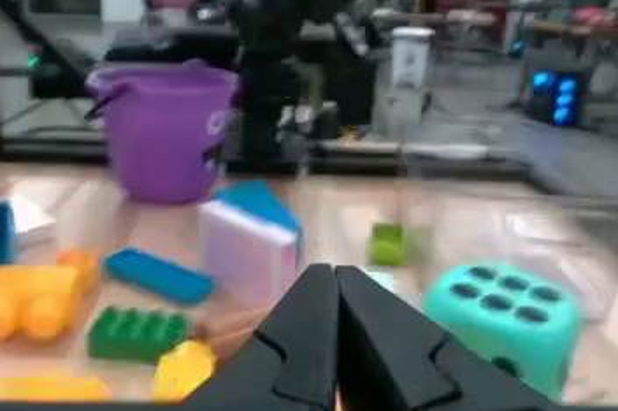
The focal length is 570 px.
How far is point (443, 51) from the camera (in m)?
5.438
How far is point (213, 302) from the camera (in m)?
0.455
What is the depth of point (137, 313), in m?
0.396
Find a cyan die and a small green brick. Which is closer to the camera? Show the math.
Cyan die: at (504, 310), depth: about 32.5 cm
Small green brick: at (134, 334), depth: about 37.7 cm
Comparison: 32.5 < 37.7
Answer: cyan die
